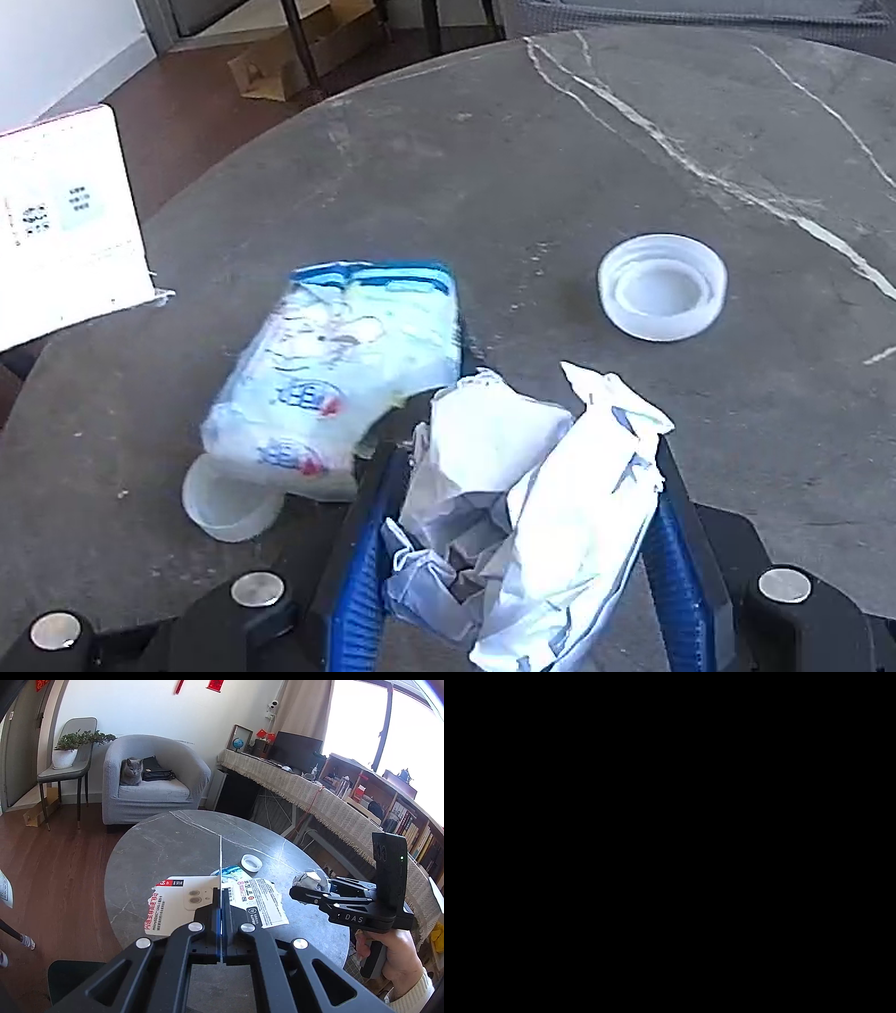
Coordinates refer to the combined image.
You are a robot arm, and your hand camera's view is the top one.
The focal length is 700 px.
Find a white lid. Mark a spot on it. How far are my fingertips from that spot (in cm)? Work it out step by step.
Where the fingertips would meet: pixel (525, 465), depth: about 12.9 cm
White lid: pixel (663, 289), depth: about 22.7 cm
Ahead = object depth - fingertip depth = 22.7 - 12.9 = 9.8 cm
Right of the fingertips: about 4.6 cm
Down from the fingertips: about -3.1 cm
Straight-line distance = sqrt(ahead^2 + right^2 + down^2) = sqrt(9.8^2 + 4.6^2 + (-3.1)^2) = 11.3 cm
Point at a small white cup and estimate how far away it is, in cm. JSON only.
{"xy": [229, 498], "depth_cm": 18.6}
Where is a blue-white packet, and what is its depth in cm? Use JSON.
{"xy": [338, 378], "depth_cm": 16.9}
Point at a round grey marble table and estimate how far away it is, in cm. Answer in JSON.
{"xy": [804, 211], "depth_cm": 25.0}
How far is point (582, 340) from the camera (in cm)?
21.8
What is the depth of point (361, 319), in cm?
18.6
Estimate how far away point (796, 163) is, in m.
0.273
